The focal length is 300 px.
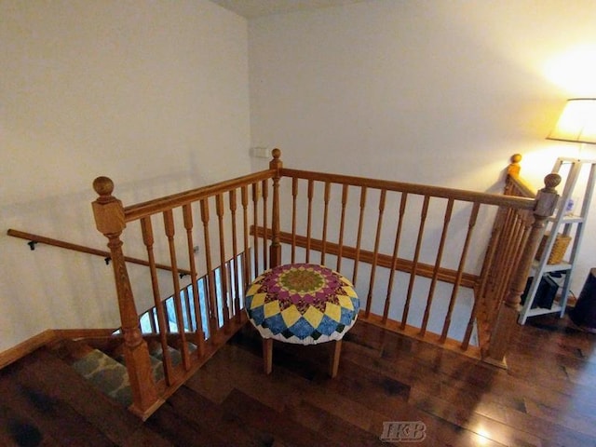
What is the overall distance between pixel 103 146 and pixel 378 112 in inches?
83.2

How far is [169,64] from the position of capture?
2.32 metres

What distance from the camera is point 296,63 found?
9.12 feet

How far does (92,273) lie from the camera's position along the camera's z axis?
2105 millimetres

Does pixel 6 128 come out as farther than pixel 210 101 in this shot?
No

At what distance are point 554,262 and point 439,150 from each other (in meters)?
1.14

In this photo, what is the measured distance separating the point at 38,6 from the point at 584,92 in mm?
3263

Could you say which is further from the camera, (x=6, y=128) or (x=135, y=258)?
(x=135, y=258)

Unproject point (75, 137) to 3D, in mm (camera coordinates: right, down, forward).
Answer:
(-1352, -524, 1831)

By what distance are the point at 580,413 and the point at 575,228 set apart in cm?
139

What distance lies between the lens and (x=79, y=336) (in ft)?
6.79

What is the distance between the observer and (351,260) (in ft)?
10.4

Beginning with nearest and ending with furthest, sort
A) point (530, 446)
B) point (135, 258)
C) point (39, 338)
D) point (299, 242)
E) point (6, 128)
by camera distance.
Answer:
point (530, 446) → point (6, 128) → point (39, 338) → point (135, 258) → point (299, 242)

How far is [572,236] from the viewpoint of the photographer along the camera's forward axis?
7.39ft

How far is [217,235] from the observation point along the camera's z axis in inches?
127

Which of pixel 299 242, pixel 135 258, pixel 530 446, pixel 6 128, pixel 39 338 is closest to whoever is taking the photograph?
pixel 530 446

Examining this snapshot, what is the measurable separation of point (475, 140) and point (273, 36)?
6.58 ft

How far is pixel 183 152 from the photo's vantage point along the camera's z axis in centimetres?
260

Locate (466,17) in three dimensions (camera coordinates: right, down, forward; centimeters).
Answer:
(119, -146, 213)

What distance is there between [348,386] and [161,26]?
8.79 ft

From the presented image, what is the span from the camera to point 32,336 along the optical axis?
1805 millimetres

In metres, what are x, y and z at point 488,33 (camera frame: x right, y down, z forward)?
(1.33, -1.33, 2.10)
